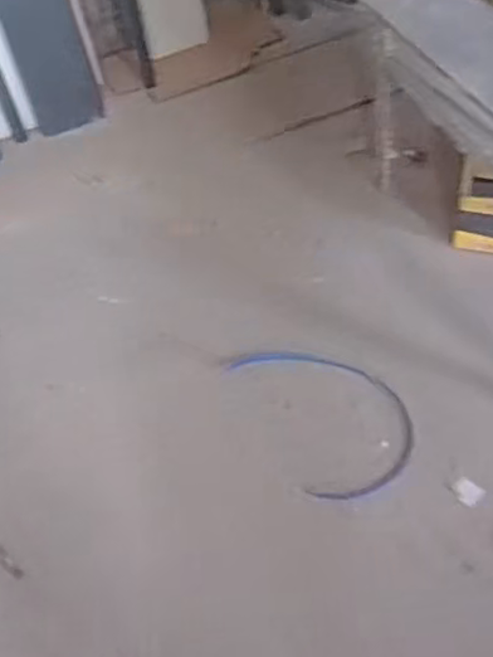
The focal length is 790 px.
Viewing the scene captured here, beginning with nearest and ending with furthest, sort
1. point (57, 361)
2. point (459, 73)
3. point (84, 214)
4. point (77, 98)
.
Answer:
point (459, 73) → point (57, 361) → point (84, 214) → point (77, 98)

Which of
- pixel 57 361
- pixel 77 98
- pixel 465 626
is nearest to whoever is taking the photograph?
pixel 465 626

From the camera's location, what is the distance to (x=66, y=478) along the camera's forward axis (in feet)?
5.530

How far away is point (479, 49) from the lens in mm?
1248

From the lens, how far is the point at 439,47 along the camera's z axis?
4.023ft

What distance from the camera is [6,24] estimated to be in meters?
2.331

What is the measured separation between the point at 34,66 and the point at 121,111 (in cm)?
30.9

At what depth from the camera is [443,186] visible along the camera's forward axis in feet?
7.060

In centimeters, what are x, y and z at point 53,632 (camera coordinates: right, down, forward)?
(-37.5, 58.7, 153.5)

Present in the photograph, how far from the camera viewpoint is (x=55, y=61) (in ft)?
8.283

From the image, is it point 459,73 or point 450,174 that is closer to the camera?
point 459,73

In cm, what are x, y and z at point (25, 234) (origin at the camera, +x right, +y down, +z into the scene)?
(-64.4, -27.4, 227.2)

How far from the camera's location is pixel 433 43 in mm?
1230

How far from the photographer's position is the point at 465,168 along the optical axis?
7.180ft

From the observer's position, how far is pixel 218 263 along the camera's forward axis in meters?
2.287

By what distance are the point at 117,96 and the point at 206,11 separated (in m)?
0.459

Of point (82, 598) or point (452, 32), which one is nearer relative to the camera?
point (452, 32)

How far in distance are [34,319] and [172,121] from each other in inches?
36.42

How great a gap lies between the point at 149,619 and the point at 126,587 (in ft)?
0.261

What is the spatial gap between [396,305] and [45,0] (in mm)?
1445

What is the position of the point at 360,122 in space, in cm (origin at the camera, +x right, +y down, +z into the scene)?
(35.0, -63.5, 241.3)

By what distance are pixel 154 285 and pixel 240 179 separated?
524 millimetres

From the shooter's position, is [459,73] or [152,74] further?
[152,74]
